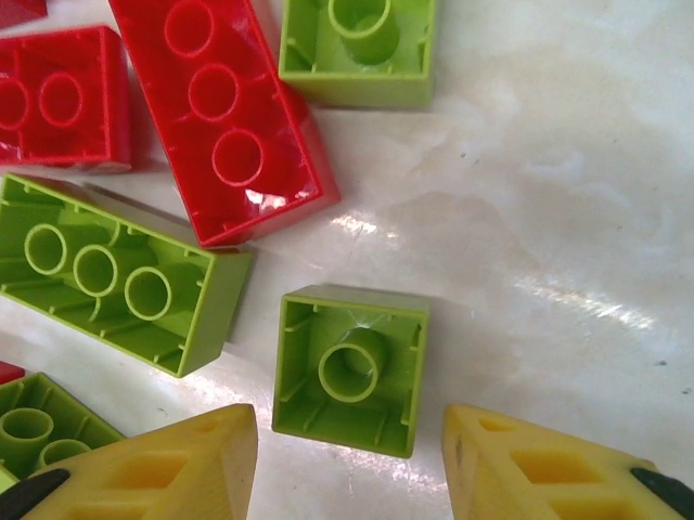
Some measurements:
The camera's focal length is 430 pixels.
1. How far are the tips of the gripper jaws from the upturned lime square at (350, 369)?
0.6 inches
